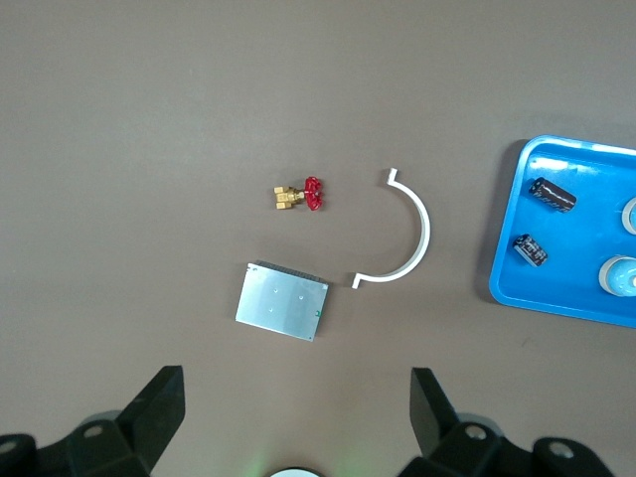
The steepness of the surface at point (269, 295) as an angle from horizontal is 0°.
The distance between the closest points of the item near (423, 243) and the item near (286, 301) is 4.0 cm.
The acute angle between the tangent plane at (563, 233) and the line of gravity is 89°.
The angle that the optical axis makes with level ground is 81°.
